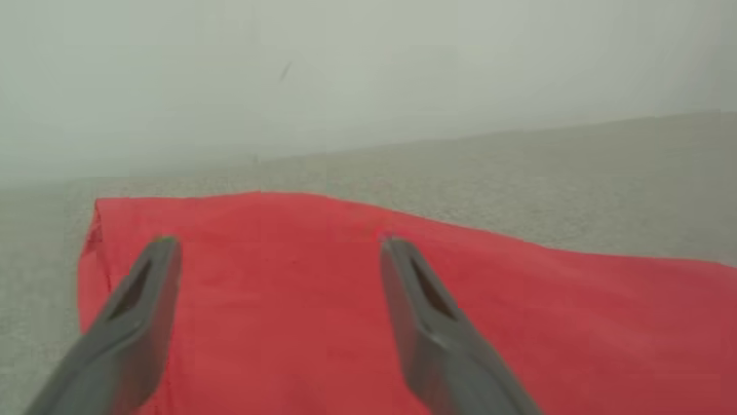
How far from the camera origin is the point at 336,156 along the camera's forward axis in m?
0.340

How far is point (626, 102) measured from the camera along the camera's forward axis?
0.735 m

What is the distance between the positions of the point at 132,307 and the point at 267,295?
131 mm

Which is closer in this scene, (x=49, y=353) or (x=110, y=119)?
(x=49, y=353)

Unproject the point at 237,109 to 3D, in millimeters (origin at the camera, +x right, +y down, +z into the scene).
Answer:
(-128, -97, 484)

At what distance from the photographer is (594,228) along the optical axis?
295 millimetres

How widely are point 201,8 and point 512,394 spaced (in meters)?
0.432

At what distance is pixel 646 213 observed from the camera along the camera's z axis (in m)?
0.323

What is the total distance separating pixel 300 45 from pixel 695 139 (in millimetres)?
345

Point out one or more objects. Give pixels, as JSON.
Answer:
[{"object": "garment", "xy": [528, 383]}]

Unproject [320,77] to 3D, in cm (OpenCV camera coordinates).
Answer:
(-4.8, -13.0, 50.9)

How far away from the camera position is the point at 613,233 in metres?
0.294

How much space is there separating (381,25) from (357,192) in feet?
0.915

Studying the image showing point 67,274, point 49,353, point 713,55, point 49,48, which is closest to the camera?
point 49,353

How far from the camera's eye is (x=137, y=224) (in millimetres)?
231

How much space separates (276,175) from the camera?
304 millimetres

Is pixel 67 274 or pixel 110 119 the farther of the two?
pixel 110 119

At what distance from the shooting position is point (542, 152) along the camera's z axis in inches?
15.12
